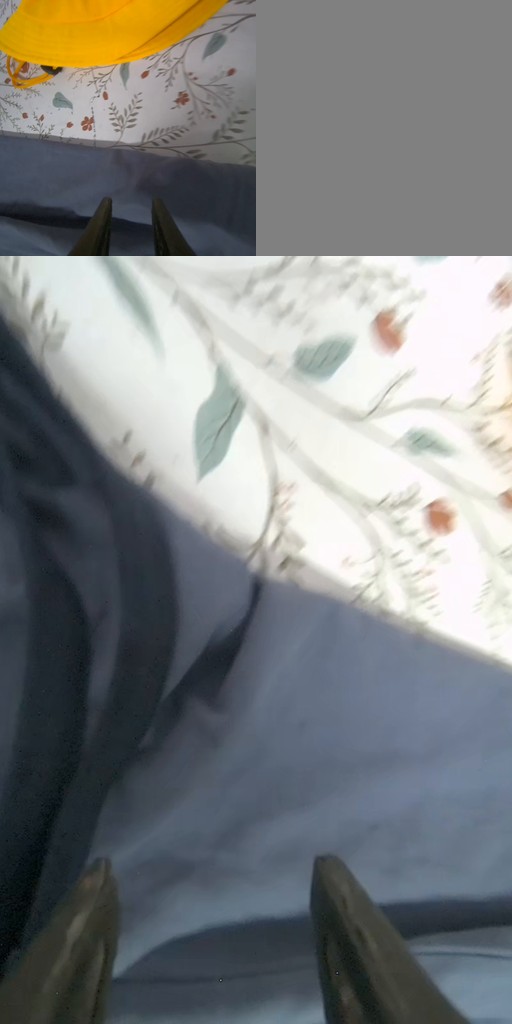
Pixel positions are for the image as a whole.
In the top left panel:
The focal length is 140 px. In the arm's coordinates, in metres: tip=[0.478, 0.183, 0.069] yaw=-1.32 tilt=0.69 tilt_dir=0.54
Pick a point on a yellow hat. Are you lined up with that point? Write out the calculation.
Yellow hat: at (95, 28)
Spot straight below the gripper: (141, 193)
Offset right in the image ≈ -0.051 m
Offset up in the image ≈ 0.163 m
Image right, in the arm's axes = (cos(yaw), sin(yaw)) = (cos(-1.32), sin(-1.32)) = (0.248, -0.969)
Image up, in the arm's axes = (-sin(yaw), cos(yaw)) = (0.969, 0.248)
Move = offset right * image right + offset up * image up = -0.051 * (0.248, -0.969) + 0.163 * (0.969, 0.248) = (0.145, 0.090) m
New position = tip + move = (0.478, 0.183) + (0.145, 0.090) = (0.623, 0.273) m
Length of the move = sqrt(0.145^2 + 0.090^2) = 0.171 m
Lined up (within 0.02 m)? 0.171 >= 0.02, so no
